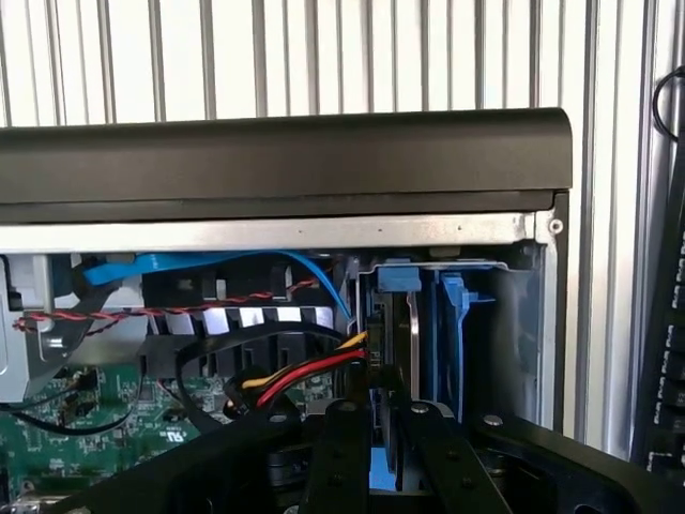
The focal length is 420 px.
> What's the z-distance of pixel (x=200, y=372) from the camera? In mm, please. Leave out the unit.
241
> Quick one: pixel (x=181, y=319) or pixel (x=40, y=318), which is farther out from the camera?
pixel (x=181, y=319)
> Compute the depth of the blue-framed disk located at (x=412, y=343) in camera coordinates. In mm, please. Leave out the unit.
174
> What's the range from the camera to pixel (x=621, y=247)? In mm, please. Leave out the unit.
317
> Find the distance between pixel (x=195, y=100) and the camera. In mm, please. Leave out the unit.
326
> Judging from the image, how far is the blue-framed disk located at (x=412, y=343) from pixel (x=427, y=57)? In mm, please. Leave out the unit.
237
